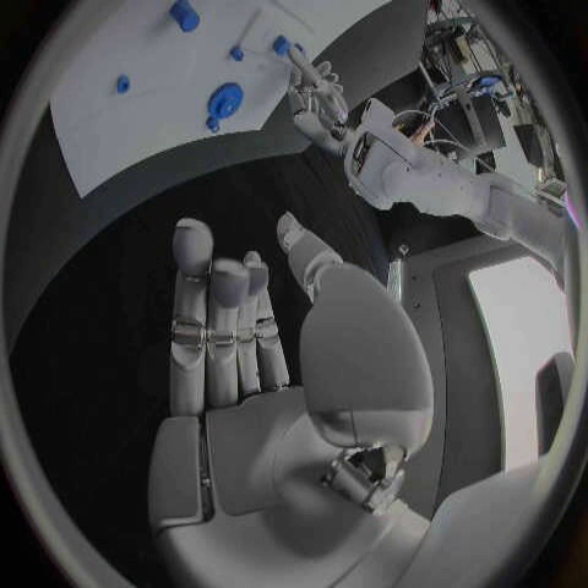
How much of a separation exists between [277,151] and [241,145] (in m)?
0.221

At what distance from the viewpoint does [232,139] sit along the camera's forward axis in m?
0.300

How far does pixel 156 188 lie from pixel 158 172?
4.4 cm

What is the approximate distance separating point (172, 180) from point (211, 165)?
0.110 m

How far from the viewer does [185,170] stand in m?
0.282

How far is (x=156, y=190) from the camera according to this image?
0.252m

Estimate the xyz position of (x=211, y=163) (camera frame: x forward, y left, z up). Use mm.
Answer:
(333, 195, 260)

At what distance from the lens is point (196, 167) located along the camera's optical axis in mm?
301

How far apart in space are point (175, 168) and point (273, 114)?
24.6 centimetres

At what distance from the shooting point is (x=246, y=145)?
36.6 cm

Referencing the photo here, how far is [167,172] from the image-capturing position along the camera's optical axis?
236mm

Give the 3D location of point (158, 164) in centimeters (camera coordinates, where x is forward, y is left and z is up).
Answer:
(20.1, 23.2, 18.3)

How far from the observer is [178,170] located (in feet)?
0.858

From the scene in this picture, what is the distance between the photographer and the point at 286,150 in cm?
55.7

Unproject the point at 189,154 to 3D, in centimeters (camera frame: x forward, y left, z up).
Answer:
(24.6, 19.9, 22.1)

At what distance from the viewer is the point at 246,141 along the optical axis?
351mm
